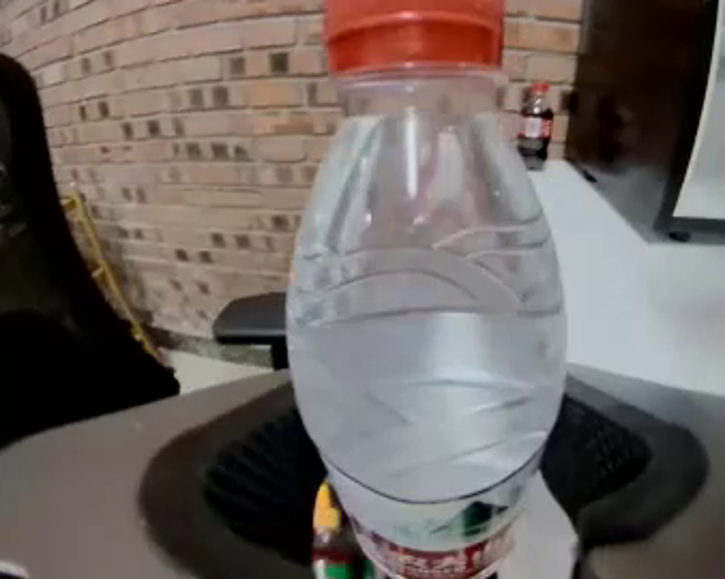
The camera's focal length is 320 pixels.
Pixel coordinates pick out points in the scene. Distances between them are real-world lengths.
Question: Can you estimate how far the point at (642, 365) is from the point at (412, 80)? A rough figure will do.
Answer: 10 inches

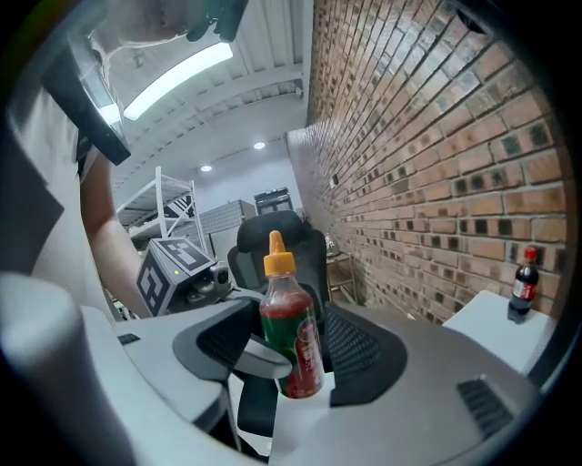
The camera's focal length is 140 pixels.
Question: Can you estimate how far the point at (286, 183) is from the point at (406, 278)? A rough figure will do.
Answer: 183 inches

